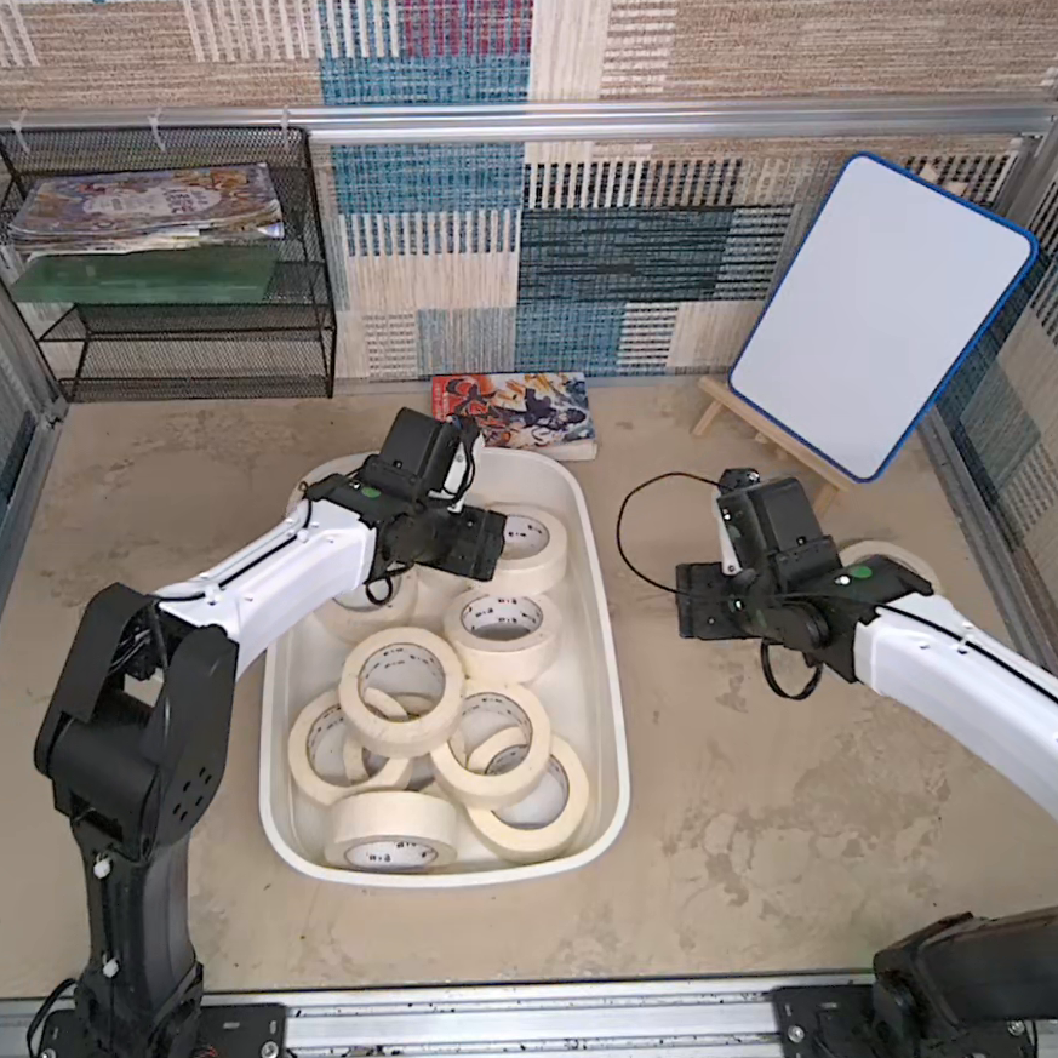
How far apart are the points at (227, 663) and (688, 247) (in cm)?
83.2
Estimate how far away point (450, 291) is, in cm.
117.0
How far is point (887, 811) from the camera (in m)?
0.874
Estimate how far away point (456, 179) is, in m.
1.050
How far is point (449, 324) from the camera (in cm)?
121.0
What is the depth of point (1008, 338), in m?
1.106
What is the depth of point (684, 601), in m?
0.817
